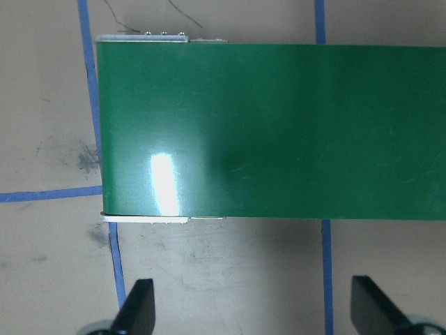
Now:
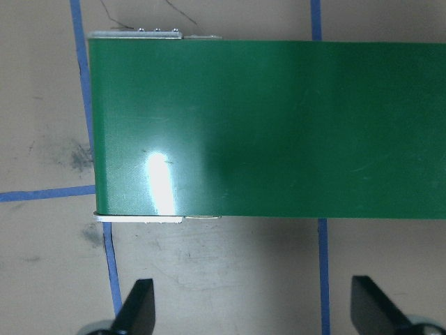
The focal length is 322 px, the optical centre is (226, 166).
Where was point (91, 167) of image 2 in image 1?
[98, 168]
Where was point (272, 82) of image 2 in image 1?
[277, 85]
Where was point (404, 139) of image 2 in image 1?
[407, 141]
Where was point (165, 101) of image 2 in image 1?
[171, 103]
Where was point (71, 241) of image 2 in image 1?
[77, 241]
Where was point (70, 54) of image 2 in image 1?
[78, 56]
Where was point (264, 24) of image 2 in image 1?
[268, 28]
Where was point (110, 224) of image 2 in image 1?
[116, 224]
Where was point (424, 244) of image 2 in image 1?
[428, 246]
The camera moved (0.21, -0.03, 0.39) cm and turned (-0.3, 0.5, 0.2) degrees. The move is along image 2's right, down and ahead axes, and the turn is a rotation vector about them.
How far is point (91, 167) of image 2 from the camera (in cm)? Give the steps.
Same point in image 1: (98, 168)
Lens distortion: small
Corrected for the turn = (98, 168) rotated by (0.3, -0.5, -0.2) degrees = (95, 167)
Parallax in x = 95 - 91 = 4 px, too small to triangulate
Estimated depth: about 35.1 cm
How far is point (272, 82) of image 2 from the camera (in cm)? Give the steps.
Same point in image 1: (277, 85)
Lens distortion: small
Corrected for the turn = (277, 85) rotated by (0.3, -0.5, -0.2) degrees = (274, 83)
Parallax in x = 274 - 272 = 2 px, too small to triangulate
Estimated depth: about 27.1 cm
